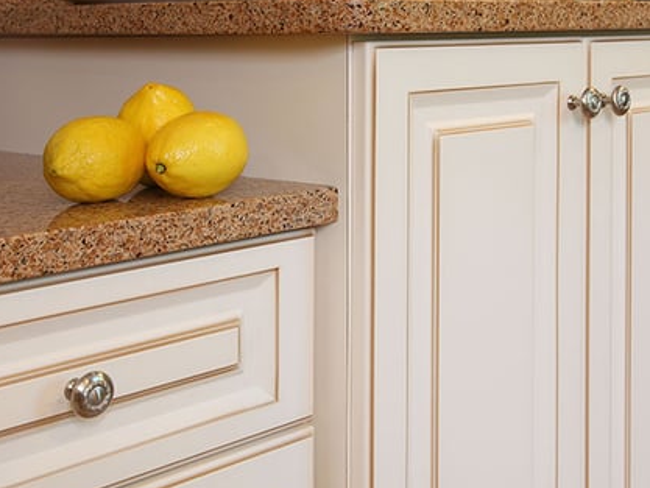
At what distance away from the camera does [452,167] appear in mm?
1126

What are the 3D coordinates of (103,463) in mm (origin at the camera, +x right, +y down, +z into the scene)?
(-166, 165, 953)

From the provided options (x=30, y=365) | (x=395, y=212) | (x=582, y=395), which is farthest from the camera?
(x=582, y=395)

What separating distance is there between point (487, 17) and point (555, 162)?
0.19m

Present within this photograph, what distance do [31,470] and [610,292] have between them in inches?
26.5

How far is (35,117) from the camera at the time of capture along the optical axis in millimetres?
1422

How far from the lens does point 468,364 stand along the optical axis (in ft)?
3.86

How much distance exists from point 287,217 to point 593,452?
1.62ft

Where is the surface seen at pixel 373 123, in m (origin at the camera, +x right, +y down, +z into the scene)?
(0.04, -0.10, 1.05)

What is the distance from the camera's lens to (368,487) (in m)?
1.10

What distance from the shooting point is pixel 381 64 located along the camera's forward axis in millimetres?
1042

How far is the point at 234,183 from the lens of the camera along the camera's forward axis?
3.71ft

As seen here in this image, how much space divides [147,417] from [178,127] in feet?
0.78

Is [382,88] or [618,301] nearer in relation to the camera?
[382,88]

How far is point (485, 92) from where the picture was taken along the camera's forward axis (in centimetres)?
115

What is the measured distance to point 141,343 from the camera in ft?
3.15

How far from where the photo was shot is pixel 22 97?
1.44 meters

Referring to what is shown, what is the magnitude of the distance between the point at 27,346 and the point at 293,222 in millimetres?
256

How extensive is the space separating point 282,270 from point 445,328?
6.9 inches

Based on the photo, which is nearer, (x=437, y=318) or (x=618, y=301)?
(x=437, y=318)

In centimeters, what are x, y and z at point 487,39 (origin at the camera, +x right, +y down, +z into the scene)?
(15, -18, 114)

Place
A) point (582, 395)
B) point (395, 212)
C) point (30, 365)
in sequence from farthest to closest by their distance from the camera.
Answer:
1. point (582, 395)
2. point (395, 212)
3. point (30, 365)

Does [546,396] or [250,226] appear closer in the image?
[250,226]
